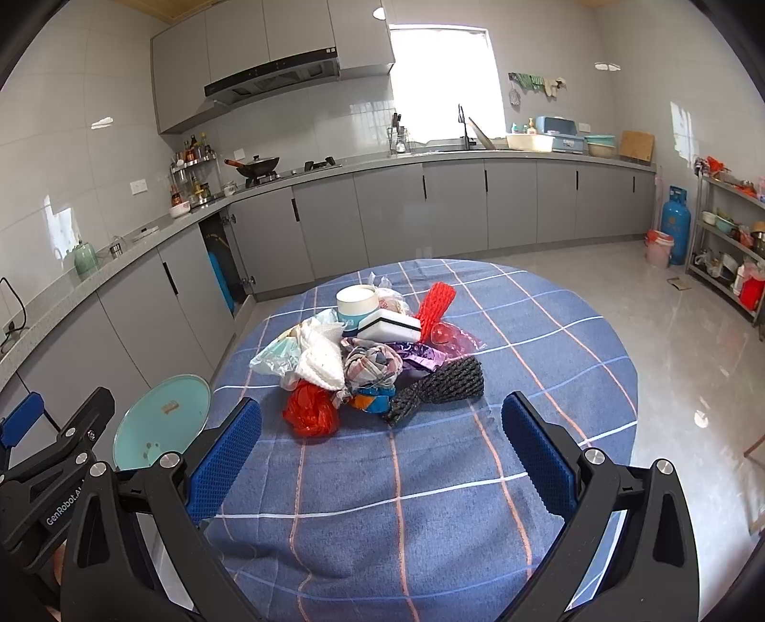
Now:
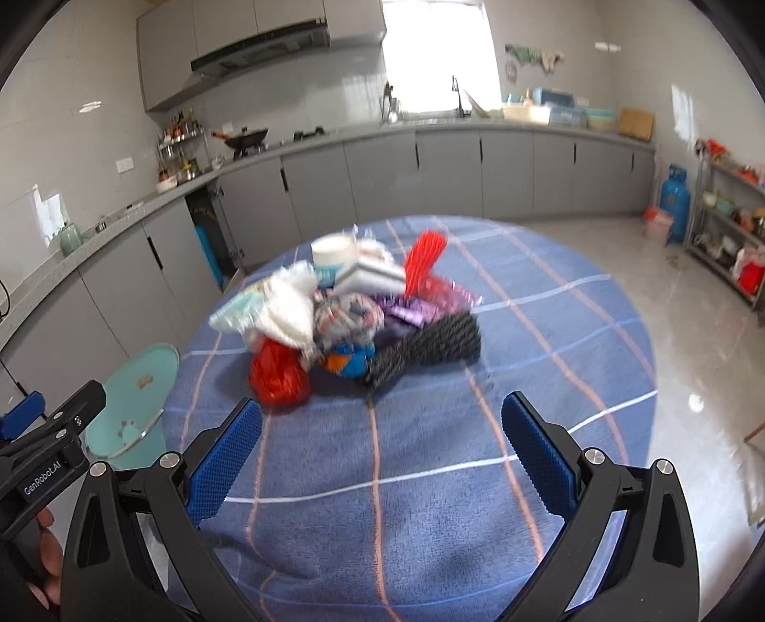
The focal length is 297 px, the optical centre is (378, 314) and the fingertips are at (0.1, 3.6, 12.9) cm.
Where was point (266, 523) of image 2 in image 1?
[306, 534]
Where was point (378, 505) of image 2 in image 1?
[401, 516]
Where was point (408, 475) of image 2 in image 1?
[424, 492]
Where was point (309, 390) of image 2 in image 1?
[338, 424]
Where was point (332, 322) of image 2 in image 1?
[361, 370]
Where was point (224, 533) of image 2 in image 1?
[265, 545]
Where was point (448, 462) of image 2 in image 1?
[455, 482]
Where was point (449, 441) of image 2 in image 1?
[456, 466]
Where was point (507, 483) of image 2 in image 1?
[503, 498]
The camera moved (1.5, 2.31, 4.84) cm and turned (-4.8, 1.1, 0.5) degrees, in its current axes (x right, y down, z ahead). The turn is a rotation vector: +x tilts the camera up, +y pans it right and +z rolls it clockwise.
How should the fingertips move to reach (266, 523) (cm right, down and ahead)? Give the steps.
Match in image 1: (306, 534)
Lens distortion: too large to triangulate
Depth by eye ≈ 15.2 cm
Right of the camera ≈ -7.6 cm
Down from the camera ≈ 14.1 cm
Offset = (right, down, depth) − fingertips = (-7.6, 14.1, 15.2) − (0.1, 3.6, 12.9) = (-7.7, 10.5, 2.3) cm
Between the fingers? no
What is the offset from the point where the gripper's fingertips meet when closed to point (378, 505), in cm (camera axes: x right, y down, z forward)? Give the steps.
Match in image 1: (401, 516)
Lens distortion: too large to triangulate
Depth by eye ≈ 15.6 cm
Right of the camera ≈ 0.0 cm
Down from the camera ≈ 11.8 cm
Offset = (right, down, depth) − fingertips = (0.0, 11.8, 15.6) − (0.1, 3.6, 12.9) = (-0.1, 8.2, 2.7) cm
Between the fingers? no
